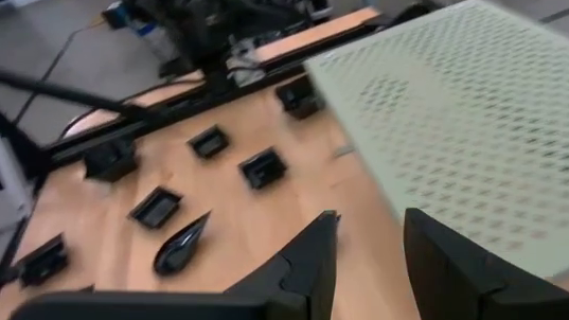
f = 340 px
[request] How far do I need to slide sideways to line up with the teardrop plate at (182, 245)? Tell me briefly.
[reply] Around 19.9 centimeters left.
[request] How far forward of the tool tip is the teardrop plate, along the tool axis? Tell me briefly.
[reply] About 26.3 centimeters along the axis.
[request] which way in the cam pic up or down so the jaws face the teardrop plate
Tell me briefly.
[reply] Move the hand down.
